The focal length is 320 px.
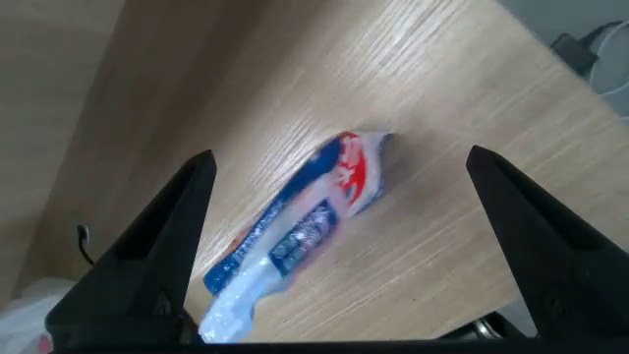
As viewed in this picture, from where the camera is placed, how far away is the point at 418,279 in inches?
10.66

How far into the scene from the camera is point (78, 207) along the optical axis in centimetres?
48.6

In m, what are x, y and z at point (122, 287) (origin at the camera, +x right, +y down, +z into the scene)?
(-0.040, 0.024, 0.067)

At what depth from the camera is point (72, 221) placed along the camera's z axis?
501mm

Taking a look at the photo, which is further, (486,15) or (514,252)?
(486,15)

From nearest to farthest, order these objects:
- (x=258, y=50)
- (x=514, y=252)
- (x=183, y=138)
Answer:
(x=514, y=252), (x=258, y=50), (x=183, y=138)

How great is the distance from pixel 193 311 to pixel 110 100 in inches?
11.19

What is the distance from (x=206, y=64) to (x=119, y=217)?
26.2 cm

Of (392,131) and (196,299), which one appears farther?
(196,299)

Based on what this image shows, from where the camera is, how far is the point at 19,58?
0.320m

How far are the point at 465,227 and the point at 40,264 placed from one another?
2.332 feet

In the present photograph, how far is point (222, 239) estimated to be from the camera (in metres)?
0.358

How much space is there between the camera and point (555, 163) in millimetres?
219

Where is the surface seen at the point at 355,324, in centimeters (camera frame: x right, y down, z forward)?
(4.0, 14.1, 30.5)

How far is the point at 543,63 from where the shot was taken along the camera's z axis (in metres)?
0.212

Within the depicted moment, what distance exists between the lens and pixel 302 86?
28.1 centimetres

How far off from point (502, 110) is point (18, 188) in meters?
0.616
